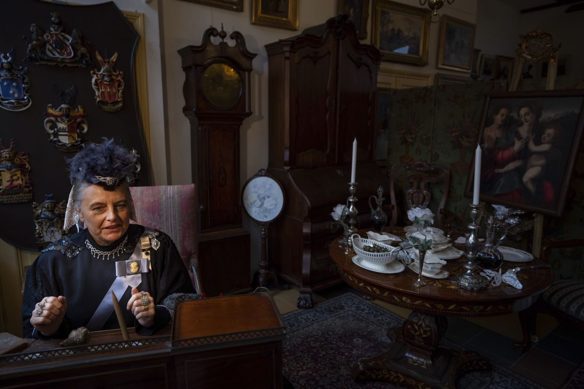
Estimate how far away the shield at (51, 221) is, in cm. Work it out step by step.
Endpoints: (47, 194), (51, 242)
True span ≈ 34.5 cm
Apparent span = √((51 − 47)² + (242 − 194)²) = 48 px
Focal length ≈ 390 px
Depth = focal length × true span / apparent span = 390 × 34.5 / 48 = 280.3 cm
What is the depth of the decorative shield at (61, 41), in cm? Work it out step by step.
Endpoints: (25, 58), (91, 58)
True span ≈ 44.0 cm
Apparent span = 91 − 25 = 66 px
Depth = focal length × true span / apparent span = 390 × 44.0 / 66 = 260.0 cm
